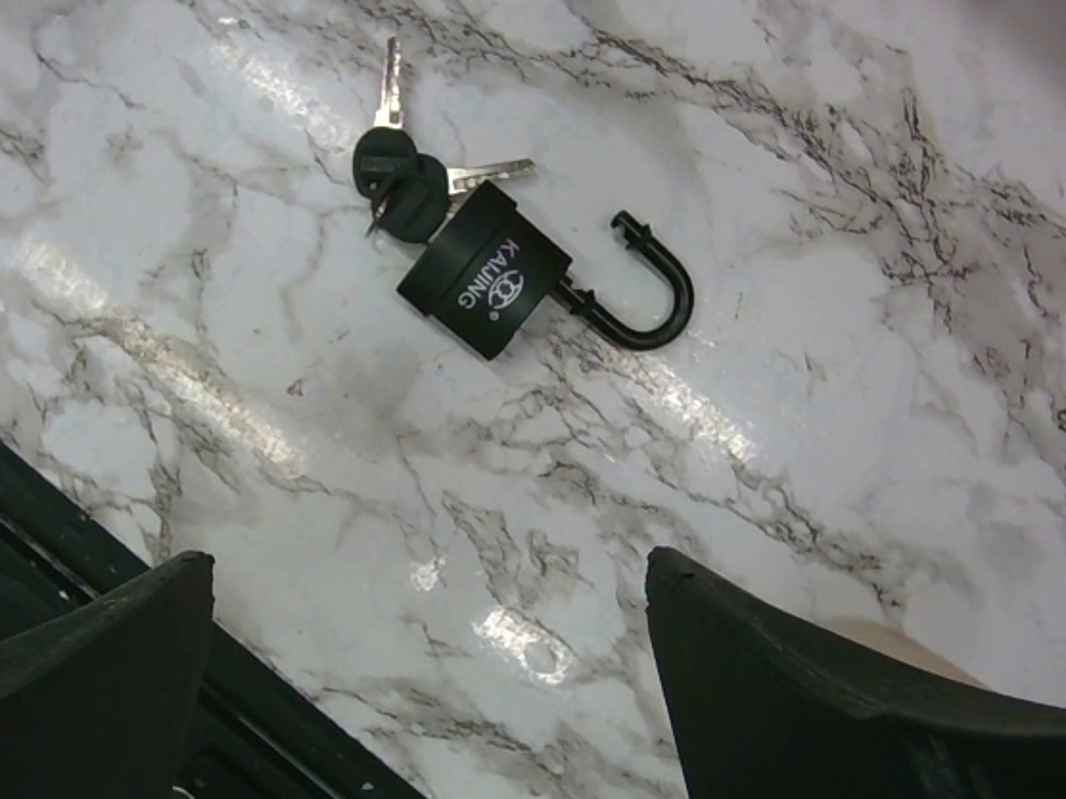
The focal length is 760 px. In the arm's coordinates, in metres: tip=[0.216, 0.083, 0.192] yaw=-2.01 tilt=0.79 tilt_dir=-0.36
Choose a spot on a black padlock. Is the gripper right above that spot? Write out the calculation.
Black padlock: pixel (487, 267)
Going straight down, the gripper lands at: (477, 475)
Gap right in the image ≈ 0.006 m
Gap up in the image ≈ 0.084 m
Image right, in the arm's axes = (cos(yaw), sin(yaw)) = (cos(-2.01), sin(-2.01)) = (-0.425, -0.905)
Image up, in the arm's axes = (-sin(yaw), cos(yaw)) = (0.905, -0.425)
Move = gap right · image right + gap up · image up = 0.006 · (-0.425, -0.905) + 0.084 · (0.905, -0.425) = (0.073, -0.041) m
Target = tip + move = (0.216, 0.083) + (0.073, -0.041) = (0.289, 0.042) m
Length of the move = √(0.073² + (-0.041)²) = 0.084 m
Lined up (within 0.02 m)? 0.084 ≥ 0.02, so no
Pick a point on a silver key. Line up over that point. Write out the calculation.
Silver key: pixel (390, 87)
Going straight down, the gripper lands at: (477, 475)
Gap right in the image ≈ -0.035 m
Gap up in the image ≈ 0.164 m
Image right, in the arm's axes = (cos(yaw), sin(yaw)) = (cos(-2.01), sin(-2.01)) = (-0.425, -0.905)
Image up, in the arm's axes = (-sin(yaw), cos(yaw)) = (0.905, -0.425)
Move = gap right · image right + gap up · image up = -0.035 · (-0.425, -0.905) + 0.164 · (0.905, -0.425) = (0.163, -0.038) m
Target = tip + move = (0.216, 0.083) + (0.163, -0.038) = (0.379, 0.045) m
Length of the move = √(0.163² + (-0.038)²) = 0.167 m
Lined up before the move (within 0.02 m)? 0.167 ≥ 0.02, so no
